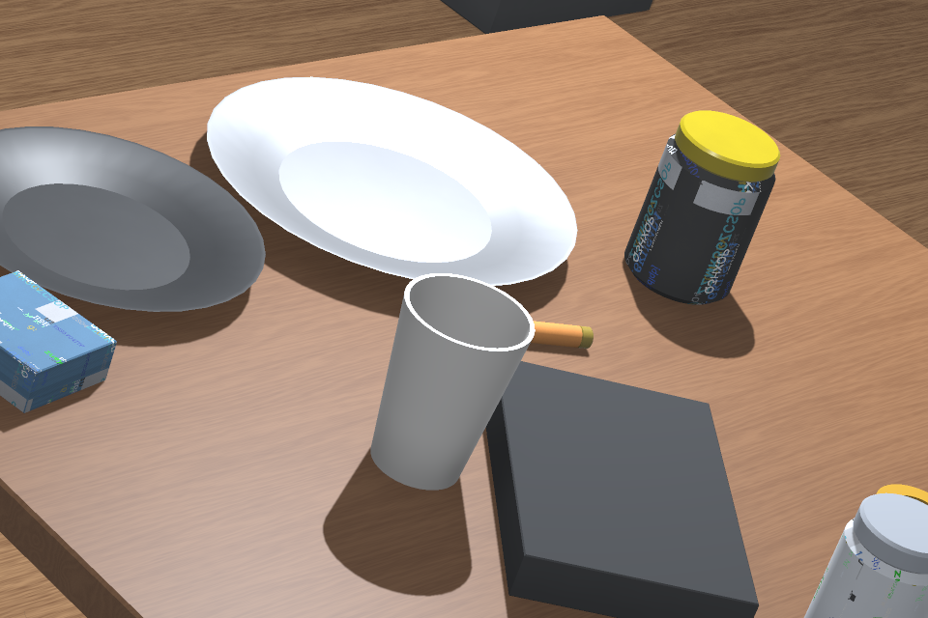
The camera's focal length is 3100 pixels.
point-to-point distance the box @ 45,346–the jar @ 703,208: 0.52 m
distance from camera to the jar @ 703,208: 2.11 m
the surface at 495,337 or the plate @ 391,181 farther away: the plate @ 391,181
